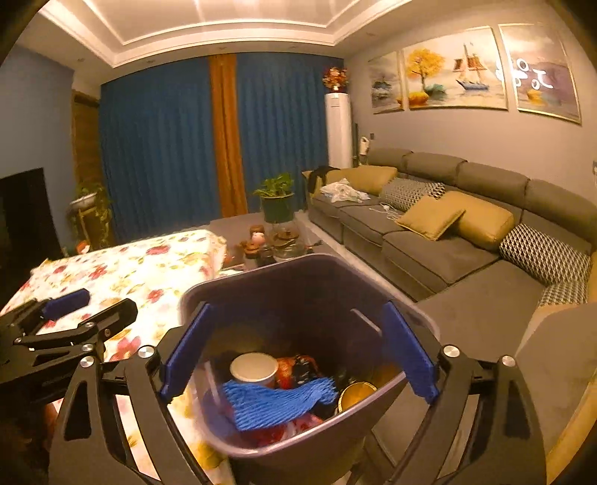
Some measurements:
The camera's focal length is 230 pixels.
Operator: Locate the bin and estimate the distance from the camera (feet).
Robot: (396, 388), 0.5 feet
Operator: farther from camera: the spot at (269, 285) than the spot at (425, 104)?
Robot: no
